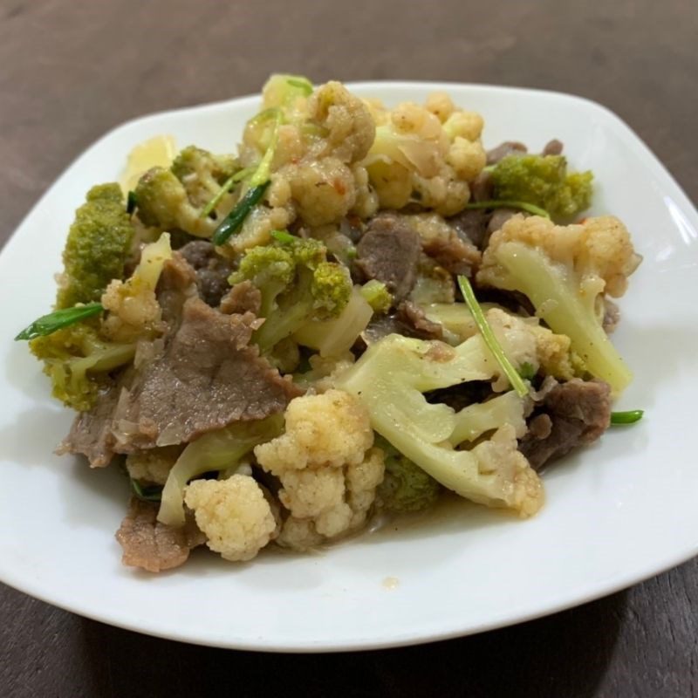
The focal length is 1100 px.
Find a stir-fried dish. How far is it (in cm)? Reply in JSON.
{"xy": [331, 324], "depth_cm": 34.0}
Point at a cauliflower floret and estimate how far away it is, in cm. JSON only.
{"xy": [566, 279], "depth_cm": 34.8}
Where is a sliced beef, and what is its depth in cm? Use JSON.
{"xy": [200, 383], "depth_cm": 33.0}
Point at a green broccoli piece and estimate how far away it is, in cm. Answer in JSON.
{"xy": [95, 247], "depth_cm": 35.1}
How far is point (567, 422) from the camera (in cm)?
32.9
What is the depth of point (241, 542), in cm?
30.8
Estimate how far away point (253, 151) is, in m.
0.375
